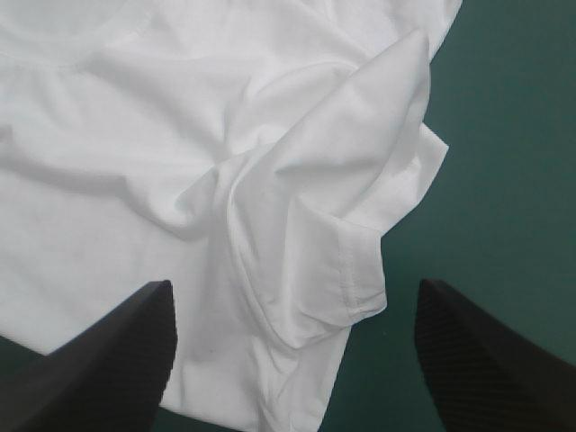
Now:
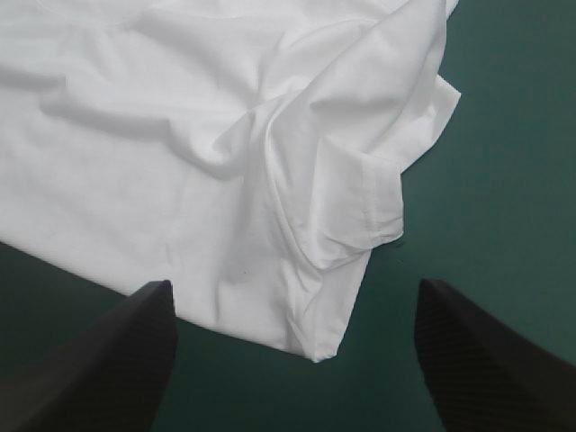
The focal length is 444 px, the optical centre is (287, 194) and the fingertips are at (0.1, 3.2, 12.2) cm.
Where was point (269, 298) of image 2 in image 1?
[240, 378]
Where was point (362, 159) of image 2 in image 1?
[338, 227]
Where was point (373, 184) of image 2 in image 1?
[350, 257]
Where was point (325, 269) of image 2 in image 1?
[300, 348]
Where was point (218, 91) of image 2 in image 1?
[180, 141]
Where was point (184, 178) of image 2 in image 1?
[145, 239]
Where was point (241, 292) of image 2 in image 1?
[208, 371]
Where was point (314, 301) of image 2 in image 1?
[289, 382]
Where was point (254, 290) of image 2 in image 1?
[222, 369]
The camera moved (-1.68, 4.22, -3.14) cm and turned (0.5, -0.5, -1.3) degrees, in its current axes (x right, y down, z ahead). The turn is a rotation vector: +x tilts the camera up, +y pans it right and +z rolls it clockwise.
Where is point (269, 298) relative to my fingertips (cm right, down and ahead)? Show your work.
Same point in image 1: (240, 378)
Lens distortion: small
Without the rotation = (240, 378) rotated by (-0.5, 0.5, 1.3) degrees = (240, 381)
Shift in y = 381 - 298 = 83 px
Pixels from centre = 381 - 194 = 187 px
Depth = (focal length · move down - pixels from centre · move ahead) / shift = (444 · 4.22 - 187 · (-3.14)) / 83 = (1873.68 - (-587.18)) / 83 = 2460.86 / 83 = 29.6 cm
Right of the camera = (x - centre x) · depth / focal length = (269 - 287) · 29.6 / 444 = -1.2 cm
Down from the camera = (y - centre y) · depth / focal length = (298 - 194) · 29.6 / 444 = 6.9 cm
From the fingertips = (right, down, depth) - fingertips = (-1.2, 6.9, 29.6) - (0.1, 3.2, 12.2) = (-1.3, 3.7, 17.4) cm
Between the fingers? no
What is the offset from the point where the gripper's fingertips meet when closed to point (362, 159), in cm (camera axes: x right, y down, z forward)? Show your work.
Same point in image 1: (338, 227)
Lens distortion: small
Without the rotation = (338, 227) rotated by (-0.5, 0.5, 1.3) degrees = (341, 232)
Shift in y = 232 - 159 = 73 px
Pixels from centre = 232 - 194 = 38 px
Depth = (focal length · move down - pixels from centre · move ahead) / shift = (444 · 4.22 - 38 · (-3.14)) / 73 = (1873.68 - (-119.32)) / 73 = 1993 / 73 = 27.3 cm
Right of the camera = (x - centre x) · depth / focal length = (362 - 287) · 27.3 / 444 = 4.6 cm
Down from the camera = (y - centre y) · depth / focal length = (159 - 194) · 27.3 / 444 = -2.2 cm
From the fingertips = (right, down, depth) - fingertips = (4.6, -2.2, 27.3) - (0.1, 3.2, 12.2) = (4.5, -5.4, 15.1) cm
Between the fingers? no
